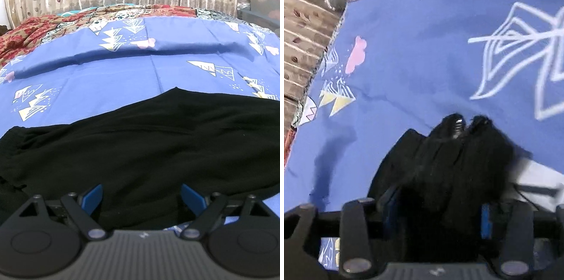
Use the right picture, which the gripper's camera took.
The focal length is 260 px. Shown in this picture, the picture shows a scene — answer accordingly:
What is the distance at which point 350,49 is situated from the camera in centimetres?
56.6

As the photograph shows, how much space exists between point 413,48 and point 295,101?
1125 mm

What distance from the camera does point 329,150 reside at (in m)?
0.550

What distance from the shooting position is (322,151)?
0.552m

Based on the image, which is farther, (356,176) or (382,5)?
(382,5)

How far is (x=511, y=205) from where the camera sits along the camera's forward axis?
3.68 inches

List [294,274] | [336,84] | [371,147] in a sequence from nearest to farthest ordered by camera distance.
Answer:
[294,274] → [371,147] → [336,84]

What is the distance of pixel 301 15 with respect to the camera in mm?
1150

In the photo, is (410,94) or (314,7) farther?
(314,7)

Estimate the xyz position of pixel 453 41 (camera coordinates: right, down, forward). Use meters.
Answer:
(0.028, -0.094, 0.243)

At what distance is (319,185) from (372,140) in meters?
0.243

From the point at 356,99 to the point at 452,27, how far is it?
1.068 ft

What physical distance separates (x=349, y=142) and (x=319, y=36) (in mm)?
965

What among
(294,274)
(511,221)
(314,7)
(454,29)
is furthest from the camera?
(314,7)

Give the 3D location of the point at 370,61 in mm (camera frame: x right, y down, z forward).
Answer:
(-106, -152, 500)

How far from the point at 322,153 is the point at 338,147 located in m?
0.041

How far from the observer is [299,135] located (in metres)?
0.642

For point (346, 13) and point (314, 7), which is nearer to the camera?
point (346, 13)

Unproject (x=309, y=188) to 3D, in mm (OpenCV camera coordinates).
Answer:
(-259, 110, 556)

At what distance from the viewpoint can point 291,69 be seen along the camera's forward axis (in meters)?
1.212

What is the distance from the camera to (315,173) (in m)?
0.553

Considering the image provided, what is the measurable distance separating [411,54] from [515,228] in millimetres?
313

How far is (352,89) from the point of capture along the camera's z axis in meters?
0.543
